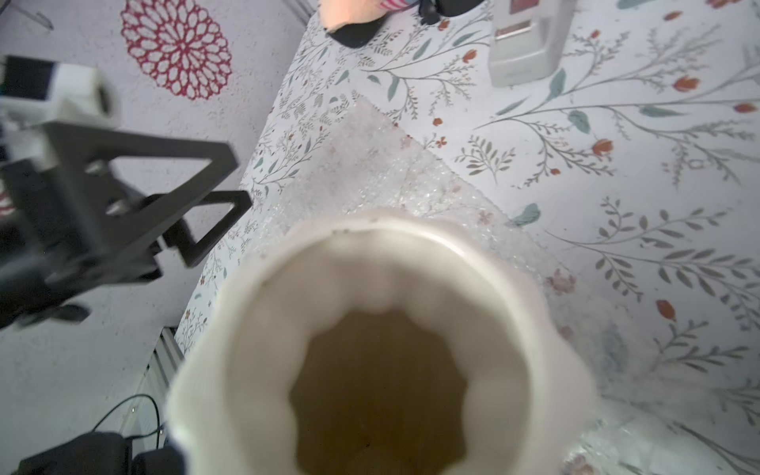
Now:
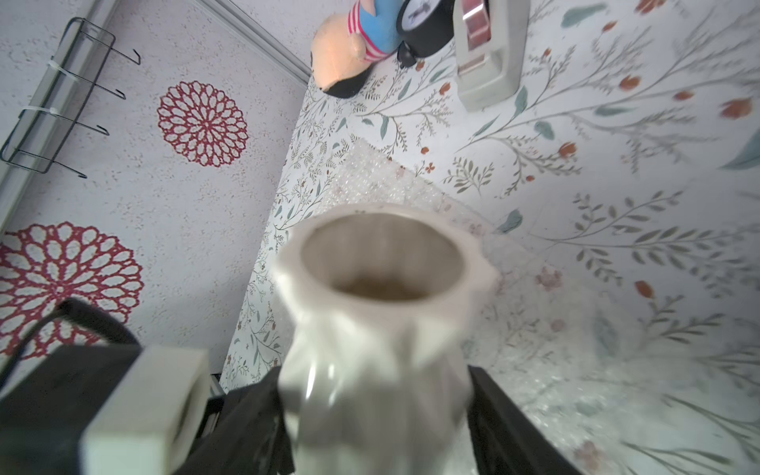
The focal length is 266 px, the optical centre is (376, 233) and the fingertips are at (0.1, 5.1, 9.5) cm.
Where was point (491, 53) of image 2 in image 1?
[539, 19]
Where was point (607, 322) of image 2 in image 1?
[620, 337]
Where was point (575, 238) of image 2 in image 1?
[597, 244]
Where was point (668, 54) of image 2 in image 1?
[735, 59]
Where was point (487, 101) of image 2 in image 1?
[518, 78]
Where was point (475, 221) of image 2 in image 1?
[486, 209]
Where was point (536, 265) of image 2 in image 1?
[549, 266]
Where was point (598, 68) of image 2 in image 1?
[652, 62]
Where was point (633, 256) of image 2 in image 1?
[659, 273]
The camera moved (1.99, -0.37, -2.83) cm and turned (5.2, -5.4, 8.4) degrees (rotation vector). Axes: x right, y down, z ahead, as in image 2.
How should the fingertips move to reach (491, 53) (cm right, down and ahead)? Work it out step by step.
Same point in image 1: (539, 19)
Lens distortion: small, but non-square pixels can throw off triangulation
Depth ≈ 22.8 cm
Right of the camera ≈ 9.9 cm
Down from the camera ≈ -14.4 cm
Offset = (right, down, depth) − fingertips = (9.9, -14.4, 22.8) − (0.1, 5.1, 9.5) = (9.8, -19.5, 13.3) cm
Between the fingers? no
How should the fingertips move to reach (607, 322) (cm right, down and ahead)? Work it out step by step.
Same point in image 1: (620, 337)
Lens distortion: small
With the camera's turn undone = (620, 337) rotated by (-5.2, 5.4, -8.4) degrees = (698, 334)
Shift in x = 698 − 607 = 91 px
Pixels from centre = 698 − 376 = 322 px
Depth = (focal length × move right − pixels from centre × move ahead) / shift = (266 × 1.99 − 322 × (-2.83)) / 91 = (529.34 − (-911.26)) / 91 = 1440.6 / 91 = 15.8 cm
Right of the camera ≈ 13.8 cm
Down from the camera ≈ 5.0 cm
Offset = (right, down, depth) − fingertips = (13.8, 5.0, 15.8) − (0.1, 5.1, 9.5) = (13.7, -0.1, 6.3) cm
Between the fingers? no
